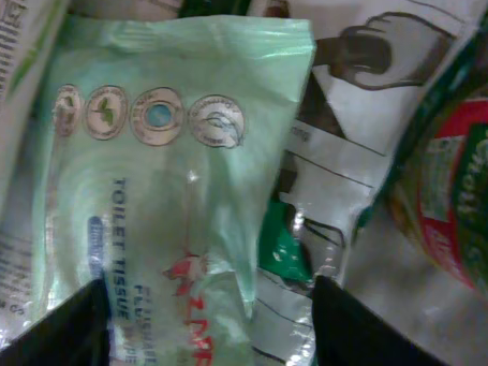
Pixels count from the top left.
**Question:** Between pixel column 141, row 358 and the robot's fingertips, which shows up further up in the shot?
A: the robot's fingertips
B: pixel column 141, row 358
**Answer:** A

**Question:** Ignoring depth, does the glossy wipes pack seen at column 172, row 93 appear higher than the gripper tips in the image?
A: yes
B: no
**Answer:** A

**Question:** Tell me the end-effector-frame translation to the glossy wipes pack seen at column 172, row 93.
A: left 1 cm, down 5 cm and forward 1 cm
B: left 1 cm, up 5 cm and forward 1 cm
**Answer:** B

